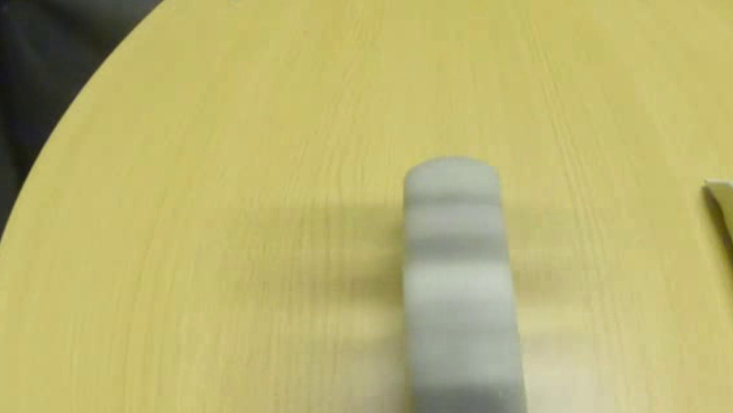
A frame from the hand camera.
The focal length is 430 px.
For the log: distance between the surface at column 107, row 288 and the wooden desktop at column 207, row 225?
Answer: Approx. 7.9 centimetres.
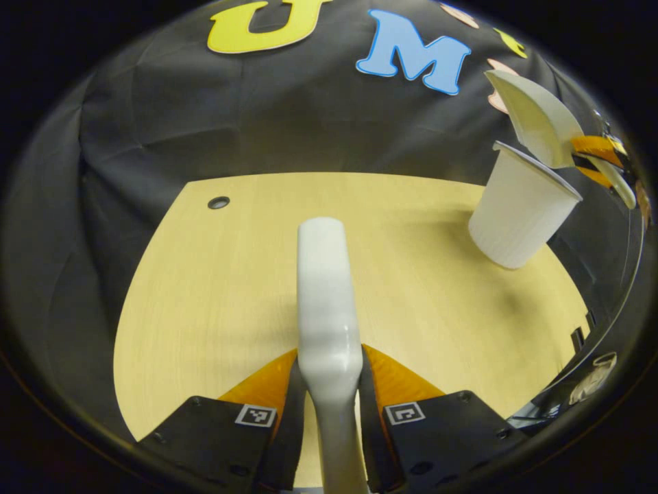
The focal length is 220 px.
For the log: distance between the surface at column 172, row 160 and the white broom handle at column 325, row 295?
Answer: Approx. 75.5 centimetres.
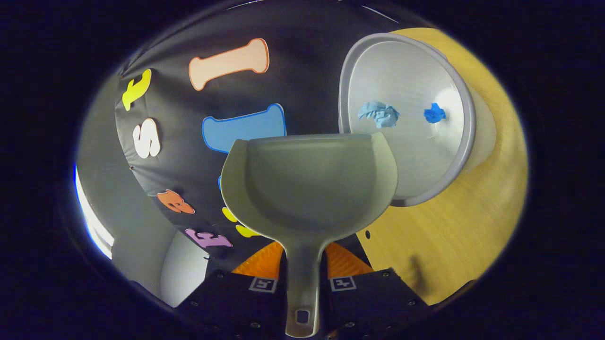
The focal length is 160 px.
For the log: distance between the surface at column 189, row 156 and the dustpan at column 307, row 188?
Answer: Approx. 61.3 centimetres.
